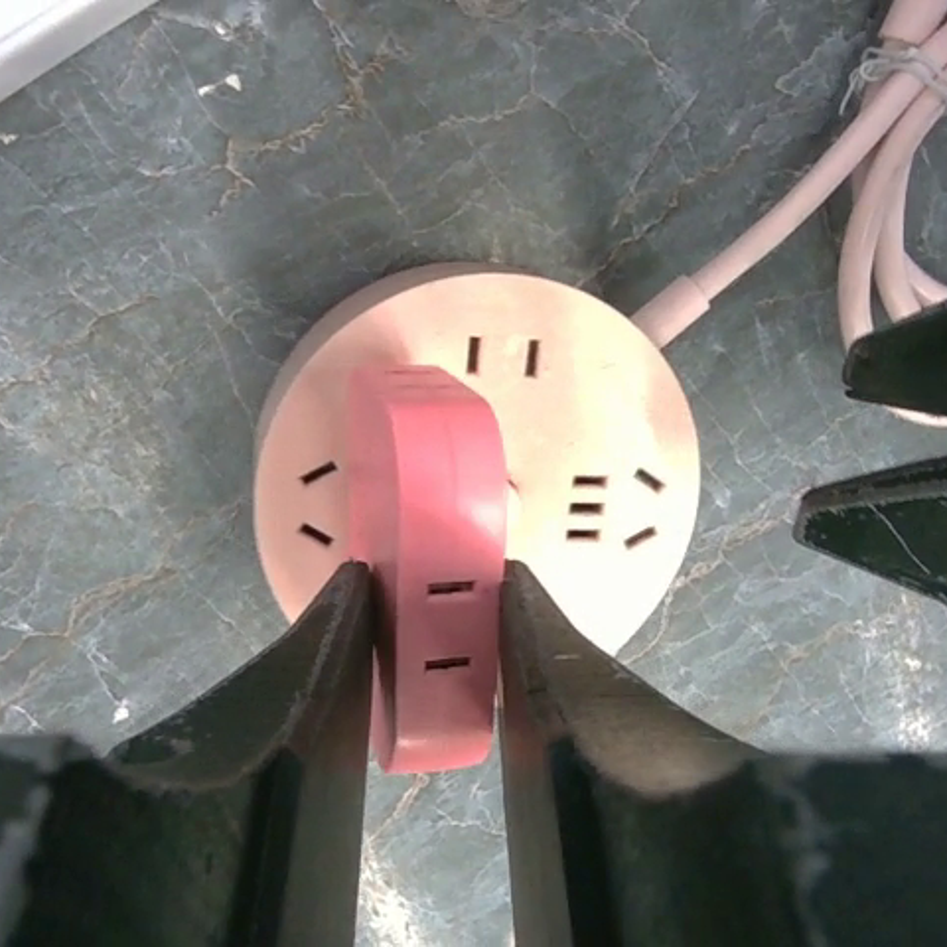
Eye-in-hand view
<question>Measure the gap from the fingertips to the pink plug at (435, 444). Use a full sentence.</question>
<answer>The separation between the fingertips and the pink plug at (435, 444) measures 3 cm.</answer>
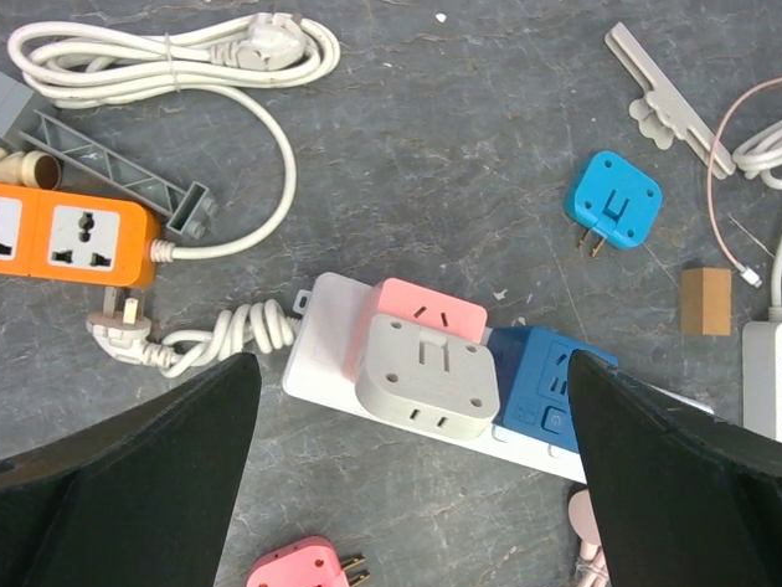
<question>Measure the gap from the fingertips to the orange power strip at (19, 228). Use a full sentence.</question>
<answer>The separation between the fingertips and the orange power strip at (19, 228) measures 26 cm.</answer>
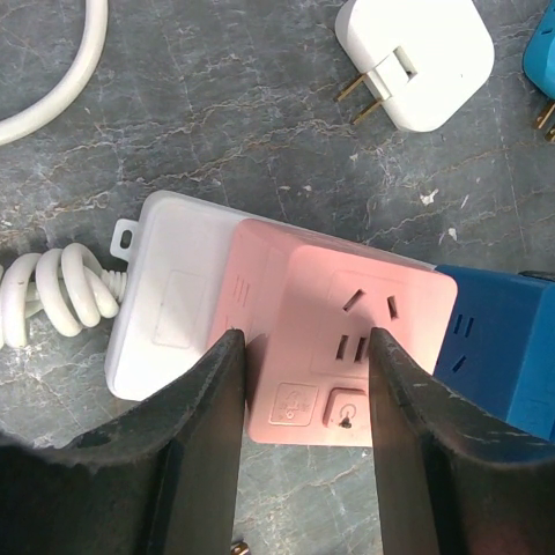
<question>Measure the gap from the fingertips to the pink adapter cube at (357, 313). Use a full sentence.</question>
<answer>The separation between the fingertips and the pink adapter cube at (357, 313) measures 2 cm.</answer>
